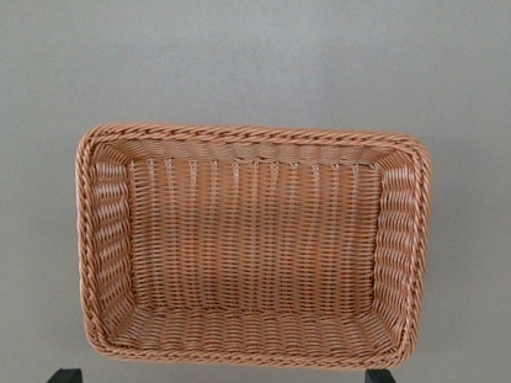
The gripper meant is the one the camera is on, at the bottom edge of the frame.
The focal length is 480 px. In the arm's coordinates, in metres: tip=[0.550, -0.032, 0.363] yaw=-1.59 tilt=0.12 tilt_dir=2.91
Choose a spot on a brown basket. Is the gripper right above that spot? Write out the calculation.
Brown basket: at (239, 245)
Spot straight below the gripper: (254, 187)
Gap right in the image ~ -0.017 m
Gap up in the image ~ -0.065 m
Image right, in the arm's axes = (cos(yaw), sin(yaw)) = (cos(-1.59), sin(-1.59)) = (-0.019, -1.000)
Image up, in the arm's axes = (-sin(yaw), cos(yaw)) = (1.000, -0.019)
Move = gap right * image right + gap up * image up = -0.017 * (-0.019, -1.000) + (-0.065) * (1.000, -0.019) = (-0.065, 0.018) m
Goal = tip + move = (0.550, -0.032) + (-0.065, 0.018) = (0.485, -0.014) m
Distance to move = sqrt((-0.065)**2 + 0.018**2) = 0.067 m
Lined up (within 0.02 m)? 0.067 >= 0.02, so no
